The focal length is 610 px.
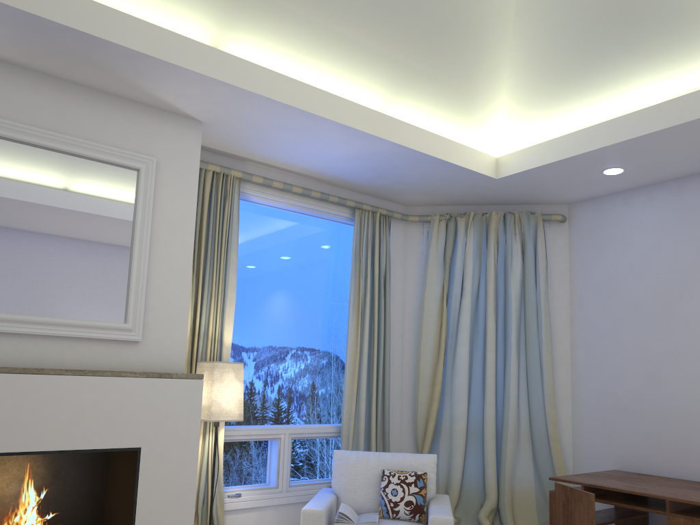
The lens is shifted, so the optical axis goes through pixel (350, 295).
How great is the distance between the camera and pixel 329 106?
3232 millimetres

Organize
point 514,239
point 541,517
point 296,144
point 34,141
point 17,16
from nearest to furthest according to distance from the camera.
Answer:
1. point 17,16
2. point 34,141
3. point 296,144
4. point 541,517
5. point 514,239

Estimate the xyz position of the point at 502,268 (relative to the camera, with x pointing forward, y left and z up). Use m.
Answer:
(4.49, -1.13, 0.19)

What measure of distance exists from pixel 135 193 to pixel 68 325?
734 millimetres

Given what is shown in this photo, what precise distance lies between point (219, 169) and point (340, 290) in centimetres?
124

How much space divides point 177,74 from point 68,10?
1.67ft

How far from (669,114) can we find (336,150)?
1.83 m

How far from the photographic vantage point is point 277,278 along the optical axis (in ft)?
13.3

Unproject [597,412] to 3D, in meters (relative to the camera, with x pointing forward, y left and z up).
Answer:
(4.20, -1.71, -0.81)

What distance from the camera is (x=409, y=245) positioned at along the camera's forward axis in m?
4.71

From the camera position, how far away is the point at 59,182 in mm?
2824

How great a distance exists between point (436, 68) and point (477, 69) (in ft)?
0.91

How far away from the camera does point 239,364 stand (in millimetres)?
3353

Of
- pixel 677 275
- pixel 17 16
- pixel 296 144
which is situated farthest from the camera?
pixel 677 275

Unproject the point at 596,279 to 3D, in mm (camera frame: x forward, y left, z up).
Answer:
(4315, -1757, 112)

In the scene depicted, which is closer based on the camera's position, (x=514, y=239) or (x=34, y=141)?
(x=34, y=141)

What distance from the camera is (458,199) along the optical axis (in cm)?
455

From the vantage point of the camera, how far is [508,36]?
11.3 feet

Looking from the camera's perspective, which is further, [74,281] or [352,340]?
[352,340]

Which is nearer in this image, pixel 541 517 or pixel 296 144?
pixel 296 144

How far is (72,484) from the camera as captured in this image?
10.1 ft

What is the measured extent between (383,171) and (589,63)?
1.36 metres

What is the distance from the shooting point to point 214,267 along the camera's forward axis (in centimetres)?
362
